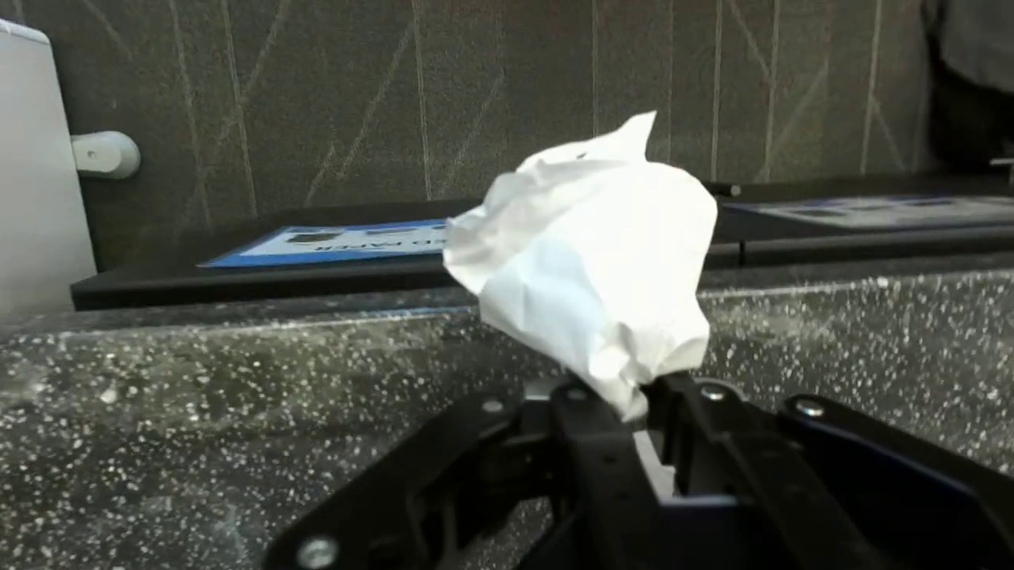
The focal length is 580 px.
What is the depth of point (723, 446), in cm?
11.0
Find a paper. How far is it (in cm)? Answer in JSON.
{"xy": [575, 252], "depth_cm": 14.0}
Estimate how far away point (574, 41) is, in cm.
102.2
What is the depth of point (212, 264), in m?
0.421
